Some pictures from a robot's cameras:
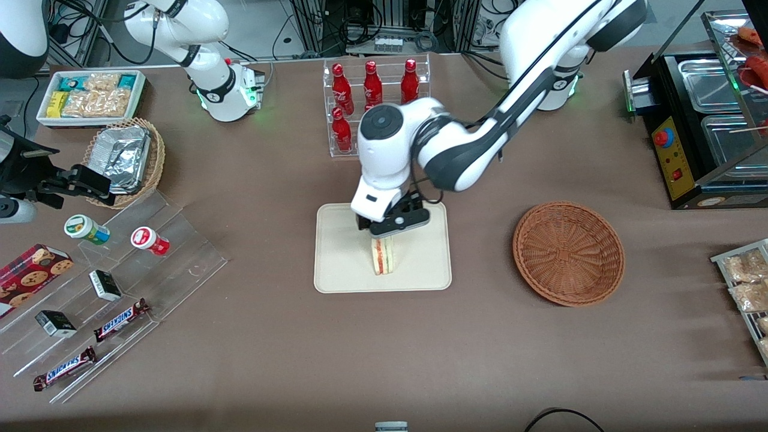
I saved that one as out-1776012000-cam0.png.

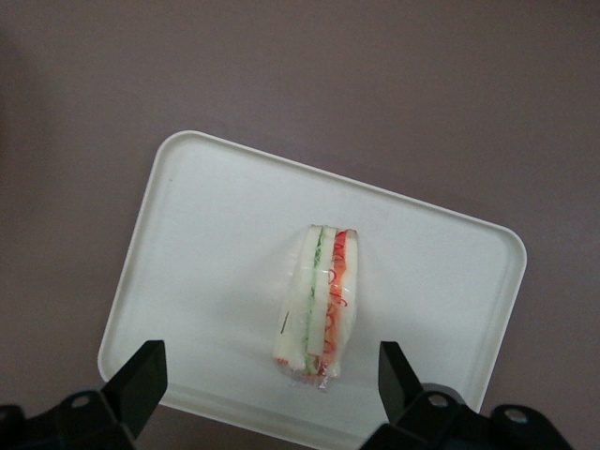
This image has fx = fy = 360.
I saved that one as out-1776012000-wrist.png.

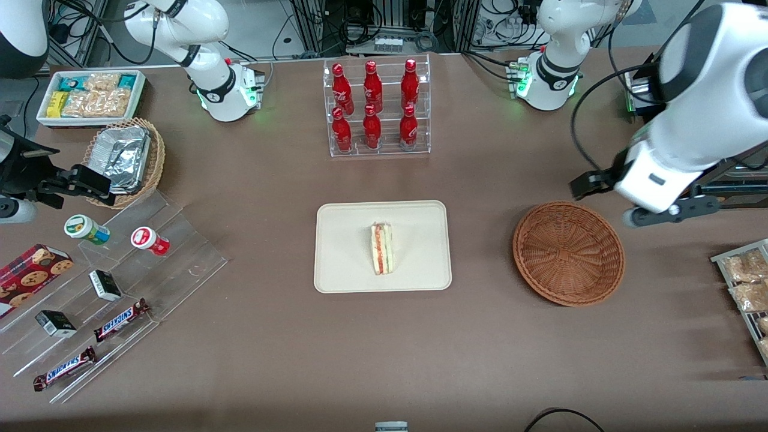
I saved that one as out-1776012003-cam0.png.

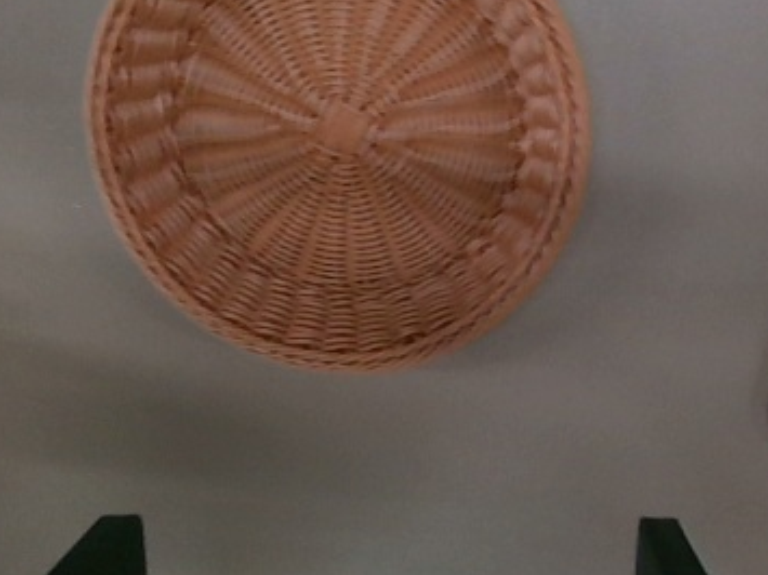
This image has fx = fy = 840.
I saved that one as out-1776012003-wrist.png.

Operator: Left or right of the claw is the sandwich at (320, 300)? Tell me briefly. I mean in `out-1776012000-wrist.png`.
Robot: From what I can see, right.
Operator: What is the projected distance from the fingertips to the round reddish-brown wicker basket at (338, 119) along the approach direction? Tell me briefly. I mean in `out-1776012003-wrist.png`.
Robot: Approx. 15.0 inches.
